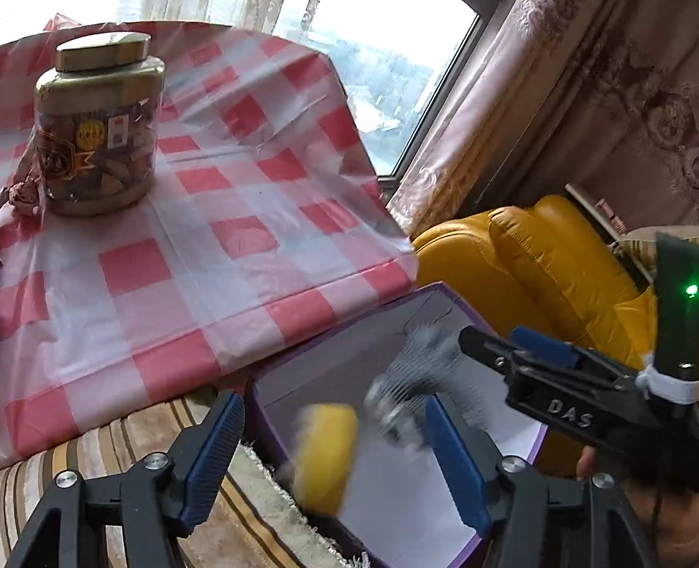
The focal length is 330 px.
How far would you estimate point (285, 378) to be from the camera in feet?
0.878

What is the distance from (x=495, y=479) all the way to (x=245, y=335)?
0.208 m

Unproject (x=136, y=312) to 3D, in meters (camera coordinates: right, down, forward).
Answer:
(-0.160, 0.019, 0.214)

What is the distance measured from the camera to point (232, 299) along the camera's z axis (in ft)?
0.849

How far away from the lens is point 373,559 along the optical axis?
0.593ft

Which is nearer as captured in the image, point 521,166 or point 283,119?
point 283,119

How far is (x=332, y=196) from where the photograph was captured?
0.418 m

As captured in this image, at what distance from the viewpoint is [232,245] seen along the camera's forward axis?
29.9 cm

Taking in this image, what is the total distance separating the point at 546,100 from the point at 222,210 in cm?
163.0

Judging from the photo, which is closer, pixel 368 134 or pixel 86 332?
pixel 86 332

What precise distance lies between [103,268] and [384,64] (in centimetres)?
131.0

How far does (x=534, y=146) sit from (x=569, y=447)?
54.51 inches

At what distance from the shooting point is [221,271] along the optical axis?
0.273 m

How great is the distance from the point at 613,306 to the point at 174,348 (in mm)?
762

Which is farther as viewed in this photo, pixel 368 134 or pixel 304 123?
pixel 368 134

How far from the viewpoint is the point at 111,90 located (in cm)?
18.8

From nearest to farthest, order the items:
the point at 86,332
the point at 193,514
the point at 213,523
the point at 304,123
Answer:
the point at 193,514, the point at 213,523, the point at 86,332, the point at 304,123

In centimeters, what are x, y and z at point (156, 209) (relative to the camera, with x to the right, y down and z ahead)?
(-19.4, -7.9, 29.4)

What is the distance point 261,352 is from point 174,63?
569mm

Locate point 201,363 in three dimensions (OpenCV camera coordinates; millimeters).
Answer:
(-102, 54, 211)

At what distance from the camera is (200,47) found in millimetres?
467

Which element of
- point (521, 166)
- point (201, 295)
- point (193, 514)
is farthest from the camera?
point (521, 166)

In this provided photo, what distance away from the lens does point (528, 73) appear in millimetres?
875
